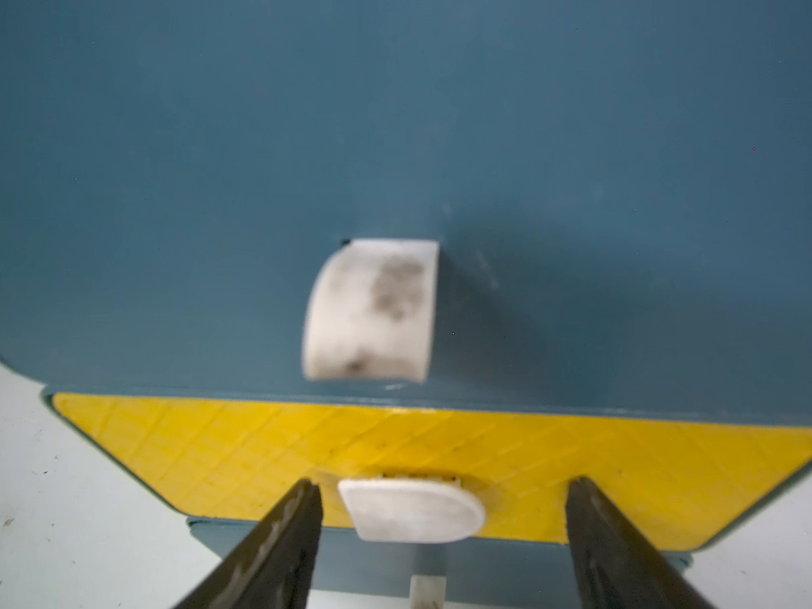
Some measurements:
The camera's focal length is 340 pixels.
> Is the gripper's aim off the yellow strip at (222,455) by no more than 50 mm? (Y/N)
N.
